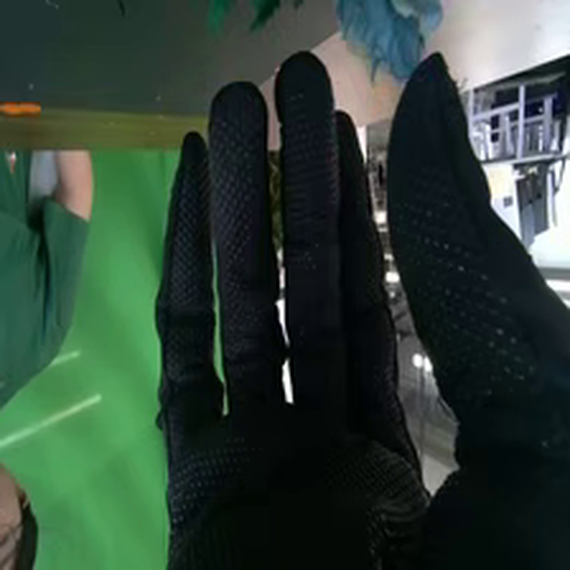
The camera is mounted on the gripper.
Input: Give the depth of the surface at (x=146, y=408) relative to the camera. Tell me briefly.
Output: Somewhere near 1.26 metres.
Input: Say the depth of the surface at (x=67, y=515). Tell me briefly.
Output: Somewhere near 1.11 metres.
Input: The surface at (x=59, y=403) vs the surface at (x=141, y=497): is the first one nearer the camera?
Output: Yep.
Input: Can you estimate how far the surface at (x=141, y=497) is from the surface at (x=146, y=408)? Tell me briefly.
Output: That's roughly 0.23 metres.
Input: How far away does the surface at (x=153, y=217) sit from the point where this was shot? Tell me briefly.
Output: Depth: 1.22 metres.
